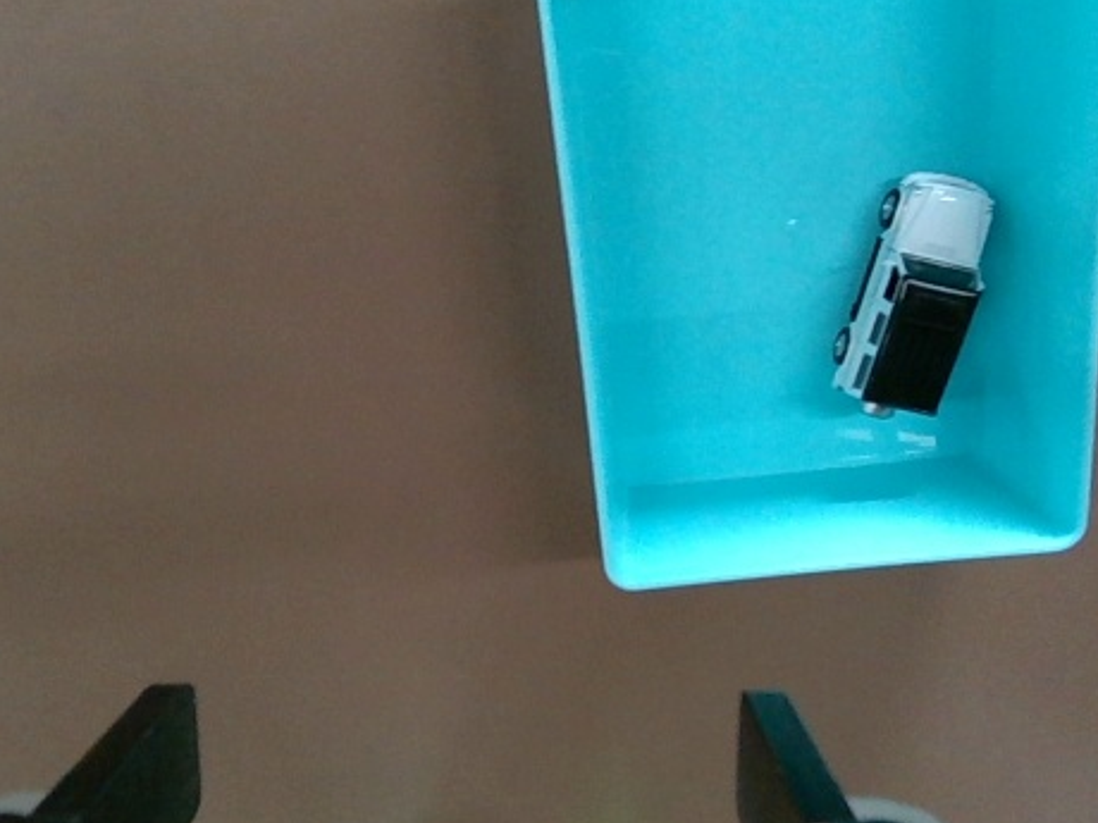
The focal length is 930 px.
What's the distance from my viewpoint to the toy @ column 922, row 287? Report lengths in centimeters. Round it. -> Approx. 47 centimeters.
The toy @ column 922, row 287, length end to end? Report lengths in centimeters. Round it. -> Approx. 13 centimeters.
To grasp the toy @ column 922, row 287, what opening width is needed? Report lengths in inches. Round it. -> Approx. 2 inches.
